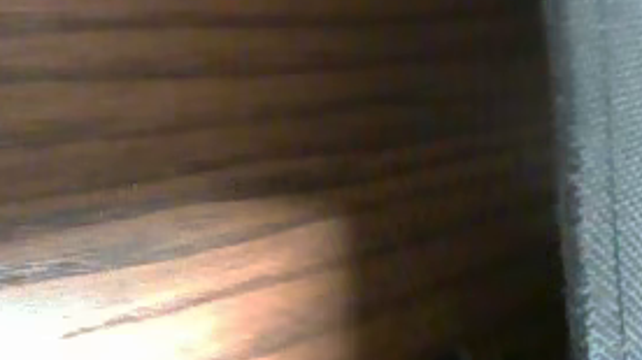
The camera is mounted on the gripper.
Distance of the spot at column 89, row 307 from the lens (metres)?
Approximately 0.107 metres.
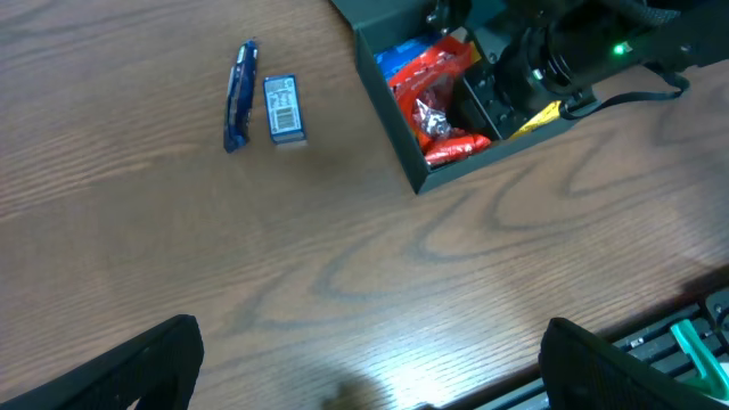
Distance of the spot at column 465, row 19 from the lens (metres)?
Approximately 0.305 metres.
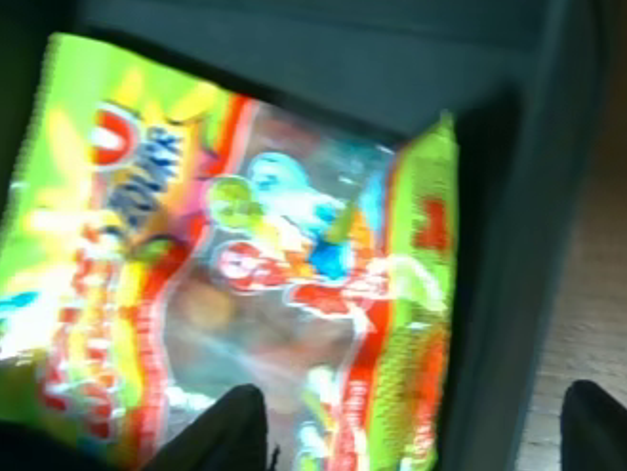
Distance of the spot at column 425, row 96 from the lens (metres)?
Approximately 0.182 metres.
